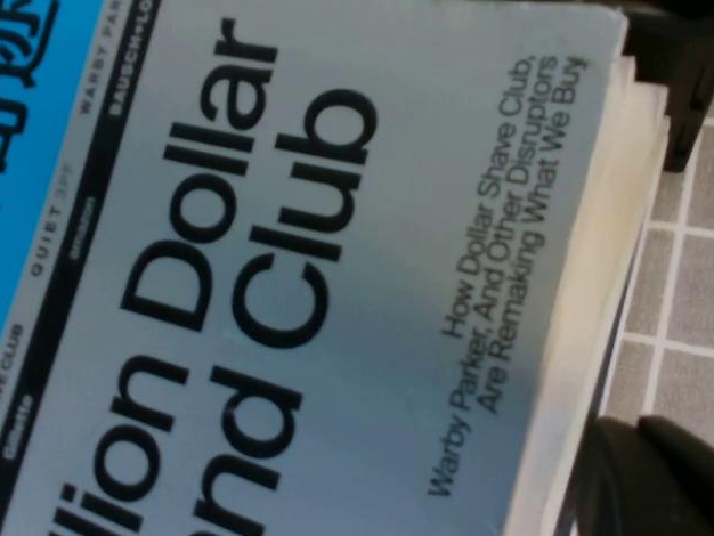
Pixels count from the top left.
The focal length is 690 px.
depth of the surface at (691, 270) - 235 mm
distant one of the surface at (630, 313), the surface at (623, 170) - the surface at (630, 313)
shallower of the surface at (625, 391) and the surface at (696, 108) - the surface at (696, 108)
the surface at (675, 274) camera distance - 236 mm
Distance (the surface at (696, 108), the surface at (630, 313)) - 73 mm
